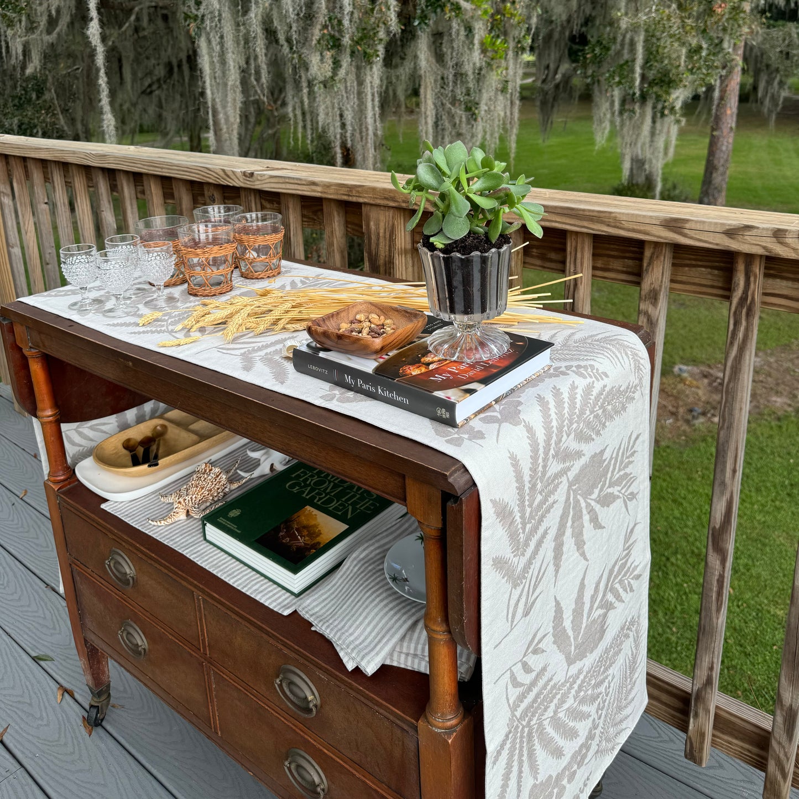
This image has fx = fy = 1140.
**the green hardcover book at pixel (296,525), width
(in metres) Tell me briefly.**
0.18 m wide.

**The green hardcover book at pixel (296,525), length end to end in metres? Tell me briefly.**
0.29 m.

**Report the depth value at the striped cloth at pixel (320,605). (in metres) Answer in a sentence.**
The camera is 1.52 m from the striped cloth at pixel (320,605).

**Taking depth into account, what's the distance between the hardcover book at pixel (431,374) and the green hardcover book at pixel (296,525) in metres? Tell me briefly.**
Roughly 0.42 m.

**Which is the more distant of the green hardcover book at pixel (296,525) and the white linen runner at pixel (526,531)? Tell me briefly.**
The green hardcover book.

